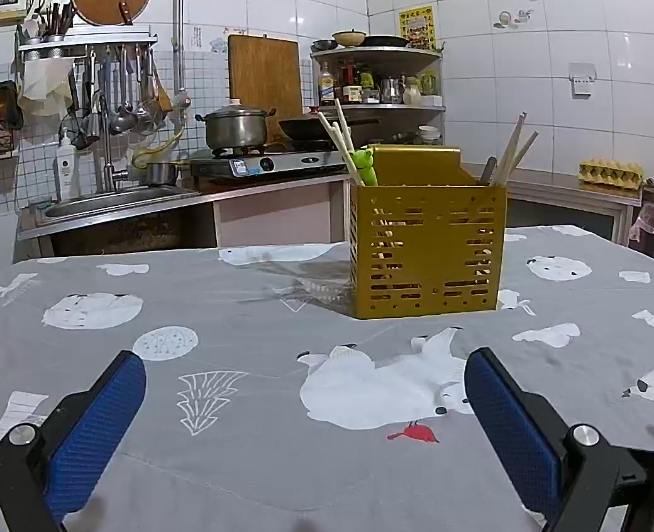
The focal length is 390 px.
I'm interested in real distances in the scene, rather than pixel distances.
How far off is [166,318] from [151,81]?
1.409 m

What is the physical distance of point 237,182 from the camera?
51.71 inches

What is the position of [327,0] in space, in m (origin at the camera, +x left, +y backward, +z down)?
(-0.026, -1.946, -1.581)

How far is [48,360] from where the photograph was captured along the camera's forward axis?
0.898 ft

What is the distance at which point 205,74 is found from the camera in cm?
157.8

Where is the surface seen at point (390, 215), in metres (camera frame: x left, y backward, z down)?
(-0.058, -0.349, -0.046)

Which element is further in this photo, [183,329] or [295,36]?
[295,36]

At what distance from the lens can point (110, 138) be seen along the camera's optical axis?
1.303 meters

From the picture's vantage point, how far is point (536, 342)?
0.316 meters

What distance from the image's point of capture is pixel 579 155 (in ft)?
5.111

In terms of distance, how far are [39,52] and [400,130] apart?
1.929 m

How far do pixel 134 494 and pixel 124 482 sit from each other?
0.040ft

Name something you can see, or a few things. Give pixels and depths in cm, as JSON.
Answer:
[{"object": "green-topped utensil", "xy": [364, 164], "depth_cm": 32.8}, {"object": "yellow perforated utensil holder", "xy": [427, 250], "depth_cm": 36.1}, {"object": "counter", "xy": [240, 461], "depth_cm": 20.3}]

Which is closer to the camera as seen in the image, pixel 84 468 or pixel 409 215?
pixel 84 468

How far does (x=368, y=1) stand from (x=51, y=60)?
2.004 m

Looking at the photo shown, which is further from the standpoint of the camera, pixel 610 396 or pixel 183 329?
pixel 183 329

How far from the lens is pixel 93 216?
0.900 m

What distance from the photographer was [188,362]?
301 mm
